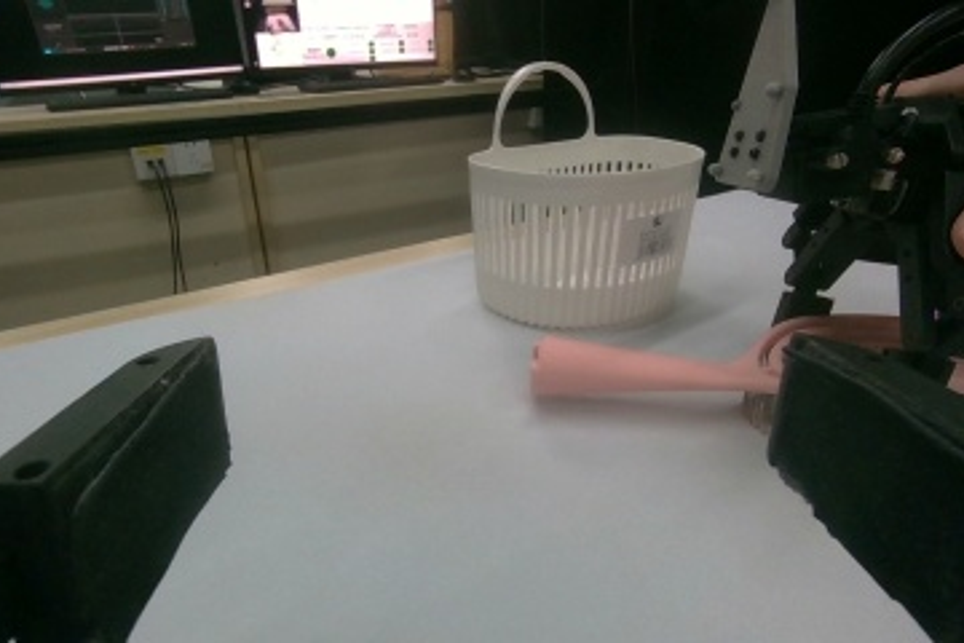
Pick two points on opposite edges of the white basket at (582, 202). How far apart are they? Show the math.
Real size ≈ 13.7 cm
Opposite edges: (473, 179), (688, 222)
Size in pixels = √((688 − 473)² + (222 − 179)²) = 219 px
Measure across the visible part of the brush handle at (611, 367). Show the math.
Real size ≈ 10.4 cm
Opposite edges: (531, 367), (756, 367)
Size in pixels = 756 − 531 = 225 px
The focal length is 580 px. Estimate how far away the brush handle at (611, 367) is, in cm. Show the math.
Depth = focal length × real size ÷ size in pixels = 580 × 10.4 ÷ 225 = 26.8 cm
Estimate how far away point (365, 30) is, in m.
1.766
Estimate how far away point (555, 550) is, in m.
0.214
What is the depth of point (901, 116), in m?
0.222
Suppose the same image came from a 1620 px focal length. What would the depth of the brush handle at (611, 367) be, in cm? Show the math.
Depth = focal length × real size ÷ size in pixels = 1620 × 10.4 ÷ 225 = 74.9 cm
